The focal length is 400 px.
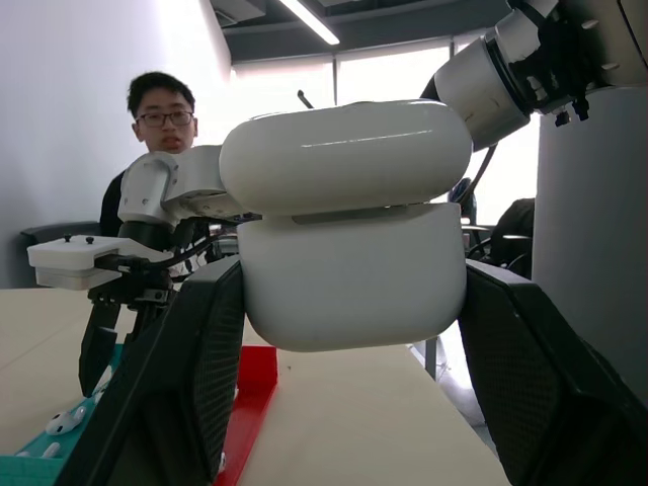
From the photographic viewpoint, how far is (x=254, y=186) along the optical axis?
8.0cm

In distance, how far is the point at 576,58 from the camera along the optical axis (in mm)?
244

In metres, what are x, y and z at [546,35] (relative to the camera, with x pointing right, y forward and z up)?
(0.136, 0.242, 0.128)

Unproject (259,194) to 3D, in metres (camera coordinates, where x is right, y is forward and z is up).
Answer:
(-0.013, 0.081, 0.010)

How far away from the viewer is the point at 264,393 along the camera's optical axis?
337mm

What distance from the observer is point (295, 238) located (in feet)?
0.283

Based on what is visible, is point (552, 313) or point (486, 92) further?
point (486, 92)

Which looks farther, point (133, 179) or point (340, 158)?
point (133, 179)

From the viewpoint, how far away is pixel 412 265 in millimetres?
85

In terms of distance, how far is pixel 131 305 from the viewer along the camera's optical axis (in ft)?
1.016

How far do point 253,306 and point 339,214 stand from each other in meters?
0.028

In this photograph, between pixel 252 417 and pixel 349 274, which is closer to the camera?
pixel 349 274

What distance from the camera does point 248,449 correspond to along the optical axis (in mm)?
272

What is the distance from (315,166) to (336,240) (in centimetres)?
1.7

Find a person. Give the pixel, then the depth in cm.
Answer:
(162, 110), 94.5 cm

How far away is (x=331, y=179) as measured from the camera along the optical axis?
0.257 feet
